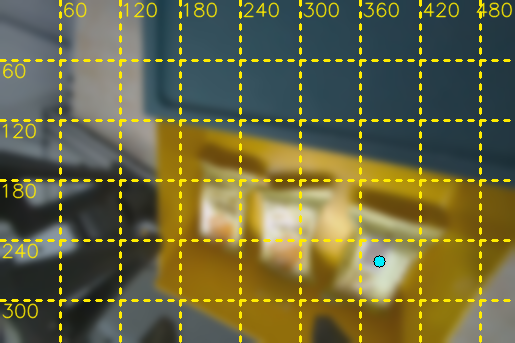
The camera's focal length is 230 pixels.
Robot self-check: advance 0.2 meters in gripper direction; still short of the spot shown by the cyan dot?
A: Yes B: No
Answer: B
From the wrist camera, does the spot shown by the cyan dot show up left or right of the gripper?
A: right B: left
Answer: A
